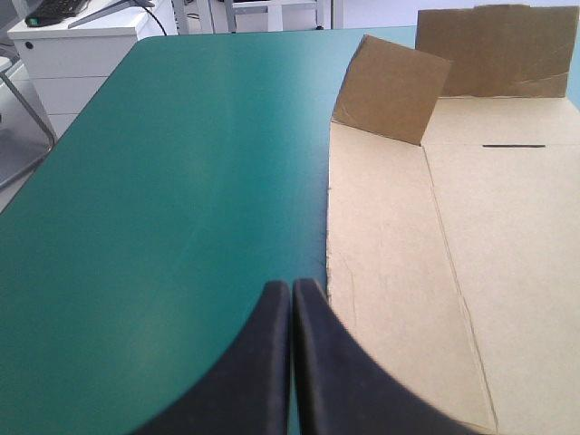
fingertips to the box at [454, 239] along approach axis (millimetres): 224
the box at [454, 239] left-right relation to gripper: right
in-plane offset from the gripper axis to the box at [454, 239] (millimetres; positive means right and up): 136, -90
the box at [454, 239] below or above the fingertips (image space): above
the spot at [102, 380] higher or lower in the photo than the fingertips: lower
